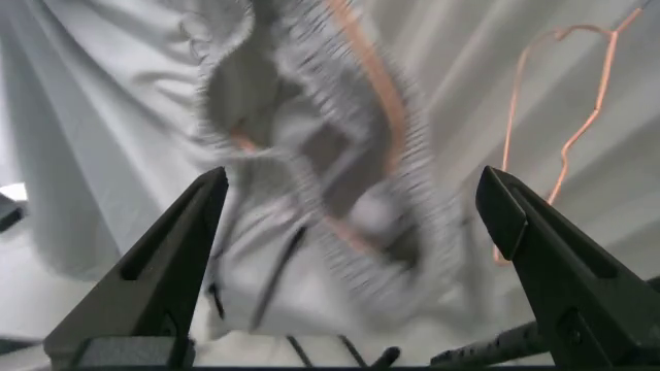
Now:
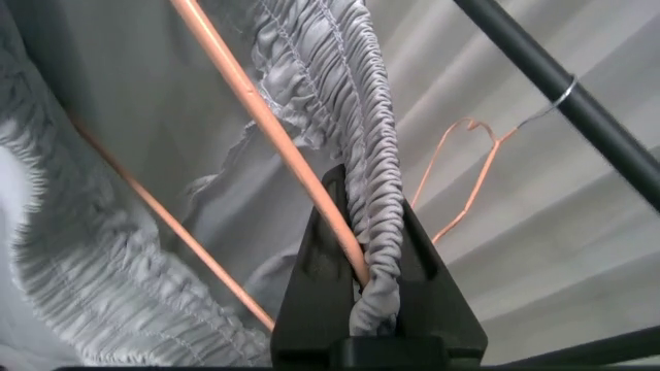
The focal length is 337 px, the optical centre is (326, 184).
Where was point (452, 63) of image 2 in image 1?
out of view
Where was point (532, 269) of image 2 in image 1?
[631, 193]
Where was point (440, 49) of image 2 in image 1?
out of view
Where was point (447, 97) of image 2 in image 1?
[502, 25]
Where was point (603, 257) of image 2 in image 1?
out of view
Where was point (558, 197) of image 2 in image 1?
out of view
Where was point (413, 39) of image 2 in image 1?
out of view
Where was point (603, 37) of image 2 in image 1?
out of view
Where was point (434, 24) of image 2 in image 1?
out of view
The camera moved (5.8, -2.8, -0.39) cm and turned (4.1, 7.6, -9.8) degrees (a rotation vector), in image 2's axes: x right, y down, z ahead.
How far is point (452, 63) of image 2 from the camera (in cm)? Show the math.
In image 1: out of view, so can't triangulate
Estimated depth ≈ 98.9 cm
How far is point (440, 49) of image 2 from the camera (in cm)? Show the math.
In image 1: out of view, so can't triangulate
Estimated depth ≈ 100.8 cm
